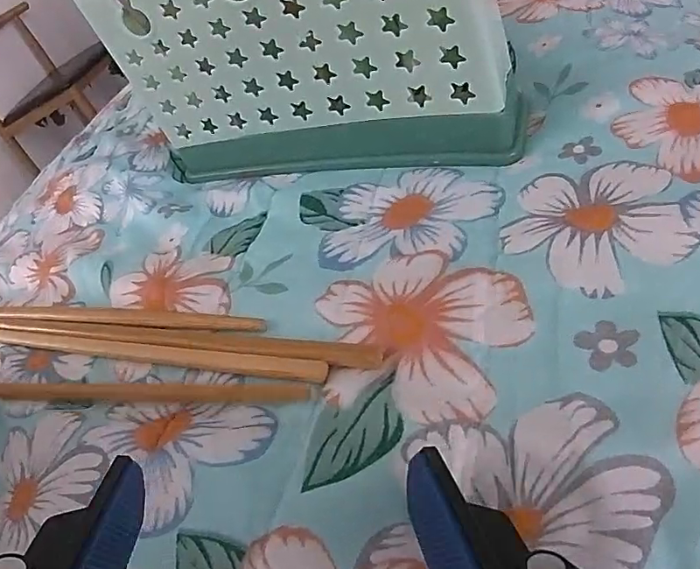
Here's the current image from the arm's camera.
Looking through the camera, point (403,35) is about 19 cm away.
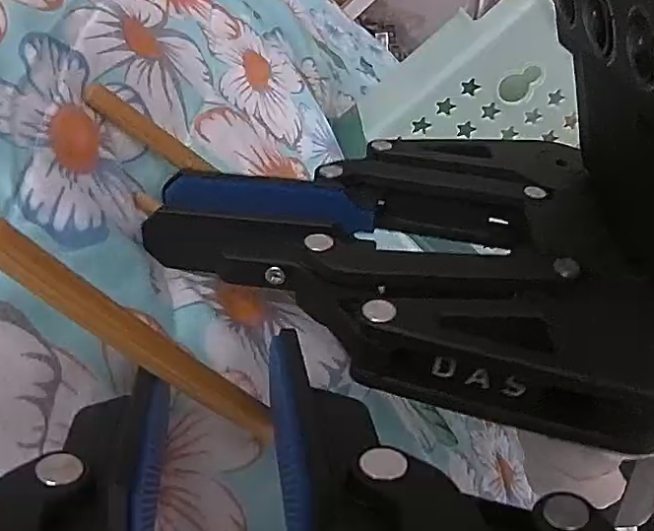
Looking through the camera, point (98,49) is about 16 cm away.
